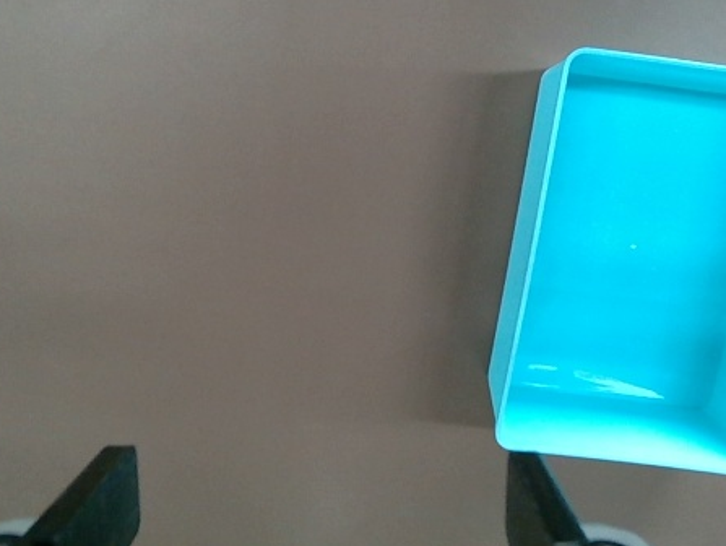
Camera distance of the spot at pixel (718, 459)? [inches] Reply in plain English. Around 21.1 inches.
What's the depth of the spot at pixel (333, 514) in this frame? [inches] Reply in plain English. That's 26.1 inches.
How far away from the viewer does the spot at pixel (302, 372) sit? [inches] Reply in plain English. I'd say 24.4 inches.
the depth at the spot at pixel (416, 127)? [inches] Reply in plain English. It's about 21.7 inches away.
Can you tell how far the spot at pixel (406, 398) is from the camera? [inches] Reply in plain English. About 24.6 inches from the camera.
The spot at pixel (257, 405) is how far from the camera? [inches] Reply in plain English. 24.8 inches or so.
